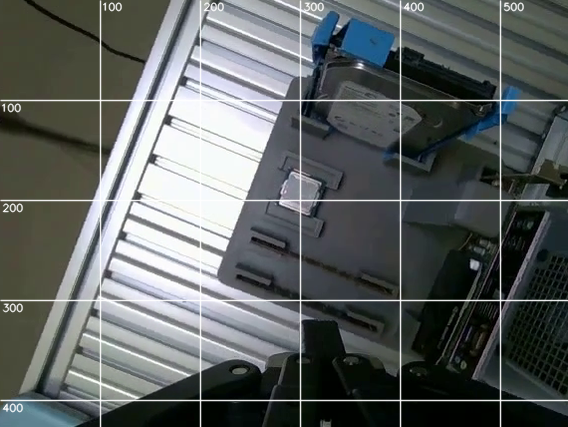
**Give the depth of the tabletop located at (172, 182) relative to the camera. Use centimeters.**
37.5 cm

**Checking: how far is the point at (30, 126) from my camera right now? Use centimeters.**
115.6 cm

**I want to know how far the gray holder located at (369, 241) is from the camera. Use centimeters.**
36.6 cm

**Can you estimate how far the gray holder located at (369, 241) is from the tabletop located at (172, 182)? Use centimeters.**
19.5 cm

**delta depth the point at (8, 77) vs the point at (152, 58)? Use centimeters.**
78.3 cm

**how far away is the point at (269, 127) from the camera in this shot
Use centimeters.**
37.4 cm

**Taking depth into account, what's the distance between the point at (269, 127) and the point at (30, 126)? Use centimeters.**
108.0 cm

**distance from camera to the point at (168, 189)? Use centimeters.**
37.5 cm

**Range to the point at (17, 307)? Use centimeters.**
117.2 cm

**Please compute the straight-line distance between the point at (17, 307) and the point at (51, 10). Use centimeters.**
86.2 cm

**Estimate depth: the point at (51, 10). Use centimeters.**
112.0 cm

